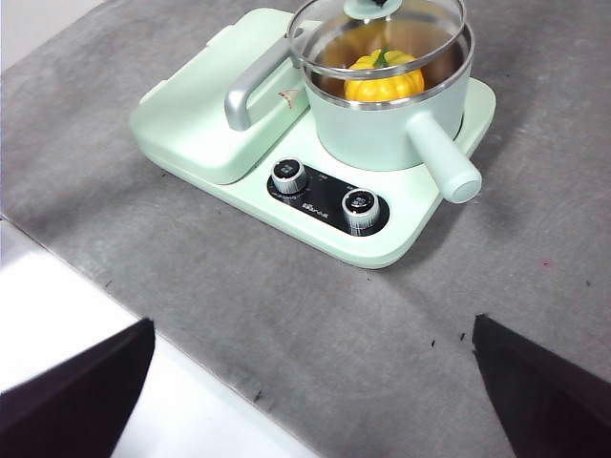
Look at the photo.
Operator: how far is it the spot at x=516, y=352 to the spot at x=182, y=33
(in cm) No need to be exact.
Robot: 80
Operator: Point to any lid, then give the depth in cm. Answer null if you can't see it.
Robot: x=382, y=29, 42 centimetres
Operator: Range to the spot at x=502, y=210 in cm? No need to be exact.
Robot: 44
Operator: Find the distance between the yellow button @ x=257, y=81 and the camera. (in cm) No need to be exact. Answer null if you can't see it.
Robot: null
